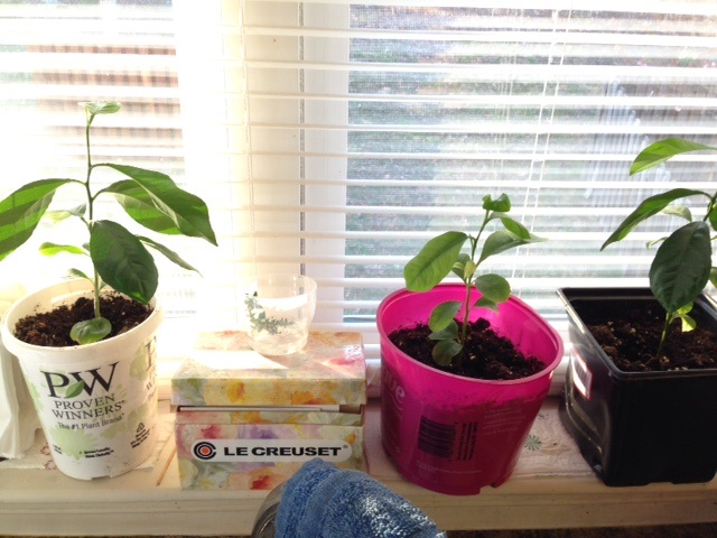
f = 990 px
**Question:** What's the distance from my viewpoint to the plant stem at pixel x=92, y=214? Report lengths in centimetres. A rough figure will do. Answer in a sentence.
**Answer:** Along the camera's viewing axis, the plant stem at pixel x=92, y=214 is 76 cm out.

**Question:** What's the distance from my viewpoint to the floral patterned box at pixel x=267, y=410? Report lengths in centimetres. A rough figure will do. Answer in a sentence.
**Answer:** Along the camera's viewing axis, the floral patterned box at pixel x=267, y=410 is 74 cm out.

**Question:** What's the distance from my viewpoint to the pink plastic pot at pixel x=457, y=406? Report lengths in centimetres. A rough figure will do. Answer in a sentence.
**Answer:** Along the camera's viewing axis, the pink plastic pot at pixel x=457, y=406 is 72 cm out.

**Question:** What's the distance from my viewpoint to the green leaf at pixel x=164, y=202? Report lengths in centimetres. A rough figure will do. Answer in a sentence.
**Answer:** Along the camera's viewing axis, the green leaf at pixel x=164, y=202 is 68 cm out.

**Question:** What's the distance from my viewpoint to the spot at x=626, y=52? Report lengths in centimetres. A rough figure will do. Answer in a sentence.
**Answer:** Along the camera's viewing axis, the spot at x=626, y=52 is 80 cm out.

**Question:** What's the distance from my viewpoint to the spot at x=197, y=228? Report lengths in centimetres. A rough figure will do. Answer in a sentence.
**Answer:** Along the camera's viewing axis, the spot at x=197, y=228 is 67 cm out.

